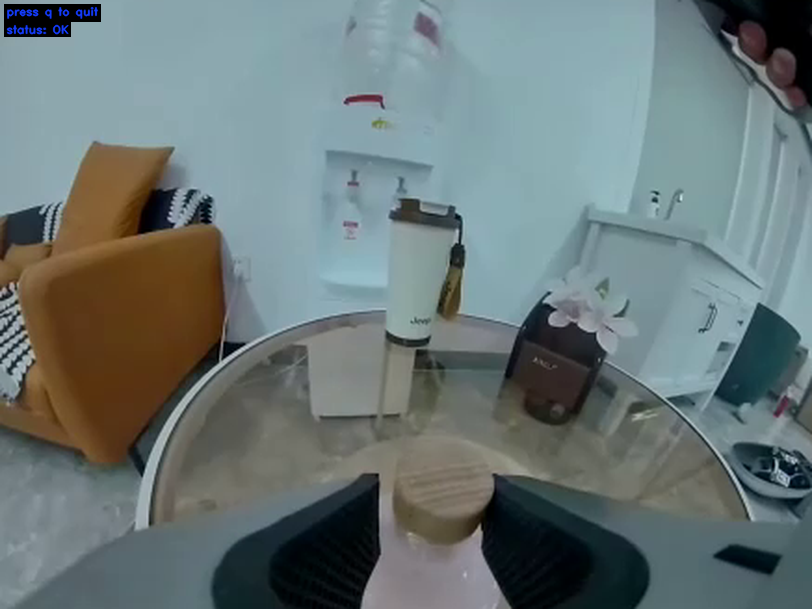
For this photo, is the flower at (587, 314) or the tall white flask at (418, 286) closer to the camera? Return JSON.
{"value": "flower"}
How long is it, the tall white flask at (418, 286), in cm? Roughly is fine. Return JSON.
{"value_cm": 19}
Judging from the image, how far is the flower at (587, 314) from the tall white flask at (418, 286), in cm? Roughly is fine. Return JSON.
{"value_cm": 20}
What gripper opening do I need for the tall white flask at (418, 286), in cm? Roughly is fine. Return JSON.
{"value_cm": 8}
